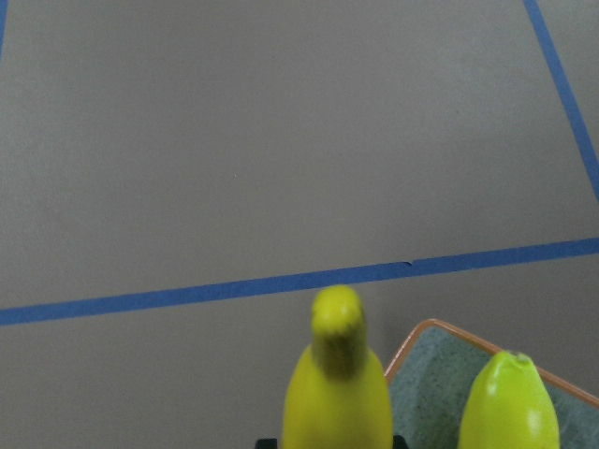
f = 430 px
How far apart are the spot at <440, 206> and the spot at <249, 373> in real space, point to point, in cm? A rough figure will do.
=> Best guess: 16 cm.
How far does the spot at <249, 373> lie from the point of view of this shot, in cm? A rough figure will do.
=> Its depth is about 25 cm.
From the camera, how far is the spot at <164, 225>, in cm? A rough figure will do.
=> It's 28 cm away.
Can you tell how far the spot at <427, 245> is from the camera, in cm? A rough figure will do.
=> Approximately 27 cm.
What's the distance from my viewpoint to the spot at <171, 222>, in cm? A rough figure will do.
=> I'd say 28 cm.
At what distance from the camera does the spot at <440, 206> appear, in cm? A rough figure will do.
=> The camera is 28 cm from the spot at <440, 206>.
Estimate the true distance between the spot at <427, 245> and the spot at <164, 225>. Answer in cm. A rough figure will do.
=> Straight line: 17 cm.
If I'm looking through this camera, how far away is the spot at <387, 74>, in cm? A rough figure will do.
=> Looks like 31 cm.
